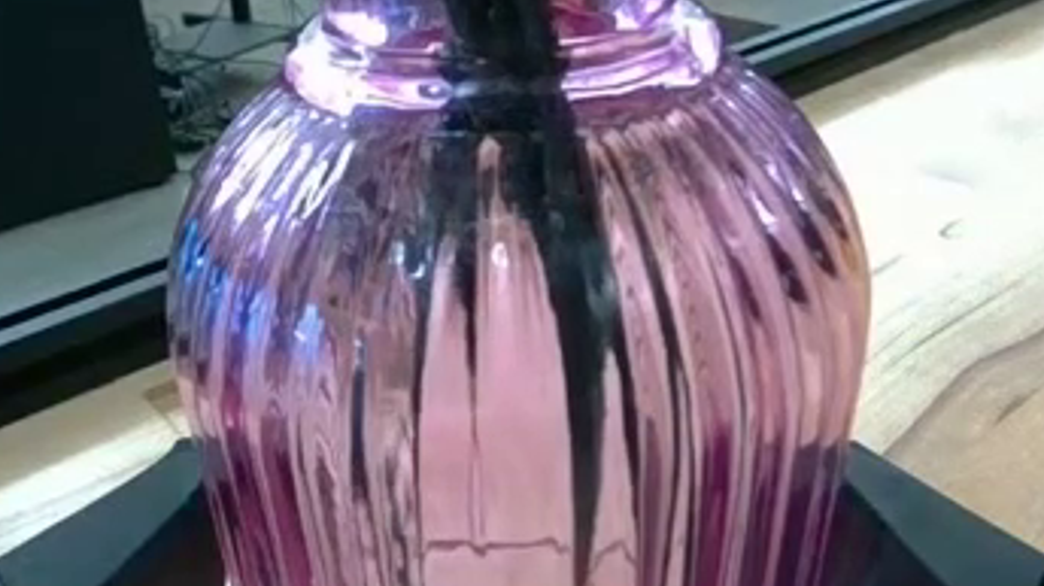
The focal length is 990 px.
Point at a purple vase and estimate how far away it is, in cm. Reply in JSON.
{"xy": [517, 426], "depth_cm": 7.5}
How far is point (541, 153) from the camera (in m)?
0.074
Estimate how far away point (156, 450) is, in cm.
21.1
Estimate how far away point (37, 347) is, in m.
0.225
